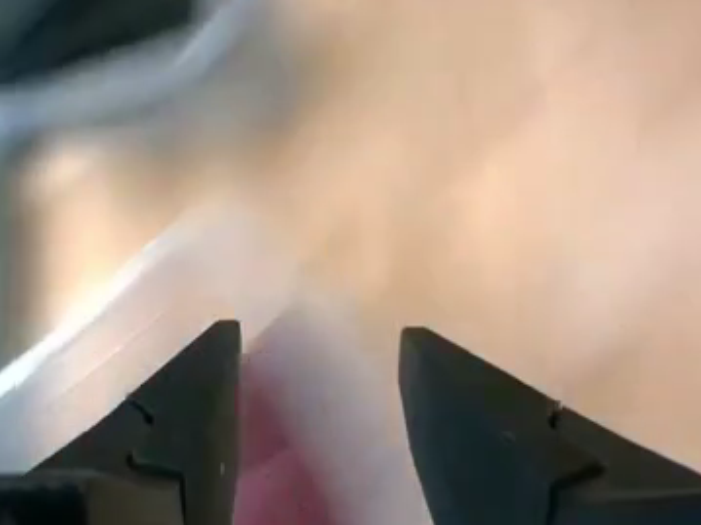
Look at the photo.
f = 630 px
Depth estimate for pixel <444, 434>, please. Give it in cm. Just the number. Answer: 9.0
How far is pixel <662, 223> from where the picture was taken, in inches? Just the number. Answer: 15.2
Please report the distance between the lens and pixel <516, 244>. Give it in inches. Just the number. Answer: 16.2
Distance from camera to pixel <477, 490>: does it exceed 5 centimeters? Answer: yes
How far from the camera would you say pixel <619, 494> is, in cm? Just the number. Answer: 5.9
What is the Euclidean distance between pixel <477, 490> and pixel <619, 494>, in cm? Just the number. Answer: 2.5
